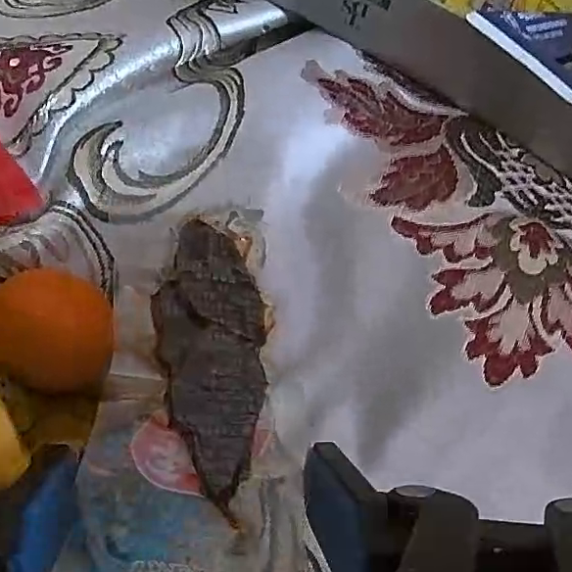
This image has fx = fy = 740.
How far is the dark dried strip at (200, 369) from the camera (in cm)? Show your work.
Real size ≈ 2.2 cm
Endpoints: (160, 369), (263, 369)
Apparent size = 263 − 160 = 103 px
Depth = focal length × real size ÷ apparent size = 740 × 2.2 ÷ 103 = 15.8 cm
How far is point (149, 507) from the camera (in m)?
0.138
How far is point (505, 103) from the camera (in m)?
0.235
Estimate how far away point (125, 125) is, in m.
0.227
